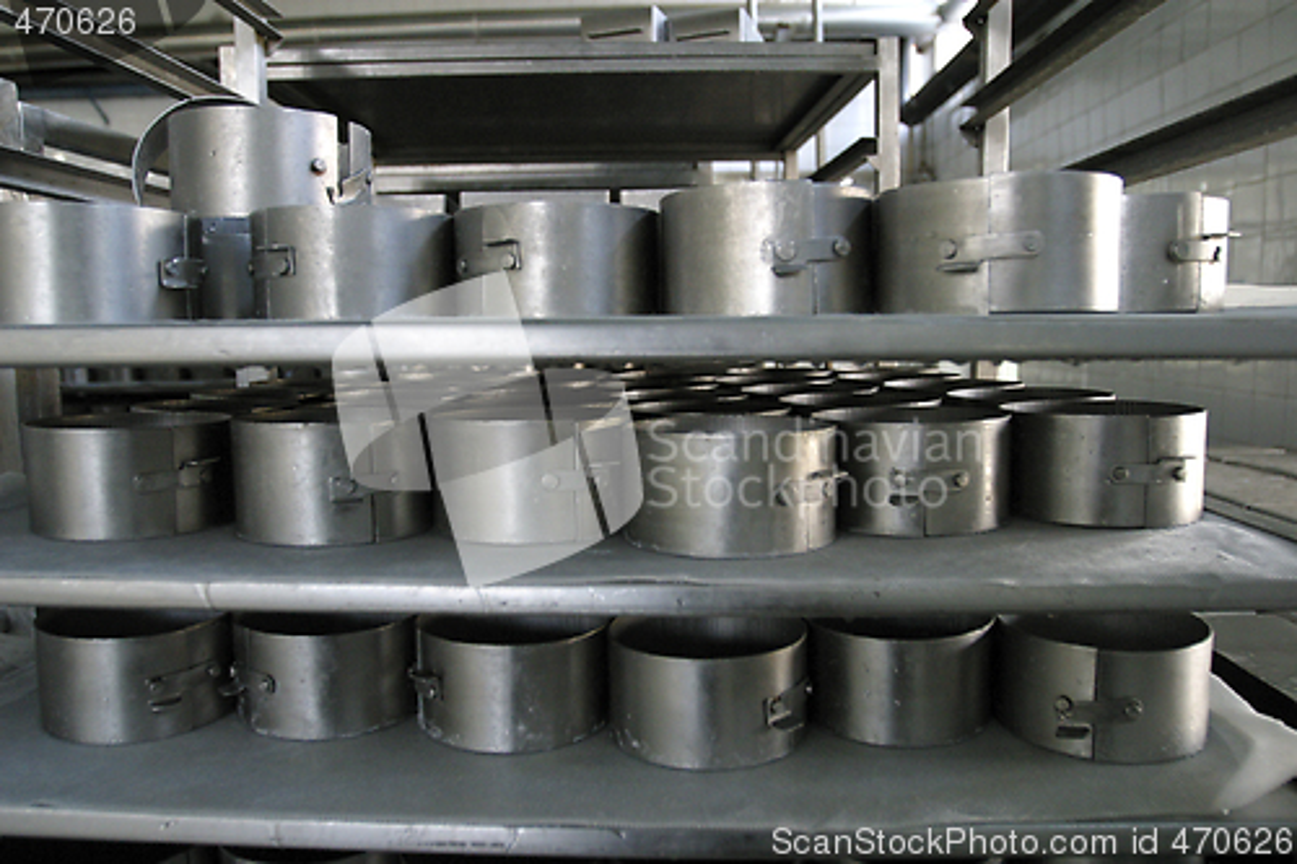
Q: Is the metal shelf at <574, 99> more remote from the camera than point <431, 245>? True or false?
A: True.
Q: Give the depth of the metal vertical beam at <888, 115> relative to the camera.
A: Roughly 185 cm.
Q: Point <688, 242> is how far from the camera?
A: Roughly 131 cm.
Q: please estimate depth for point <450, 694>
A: Roughly 138 cm.
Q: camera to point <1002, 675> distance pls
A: Roughly 141 cm.
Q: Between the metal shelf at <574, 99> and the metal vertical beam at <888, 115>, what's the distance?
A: Roughly 56 cm.
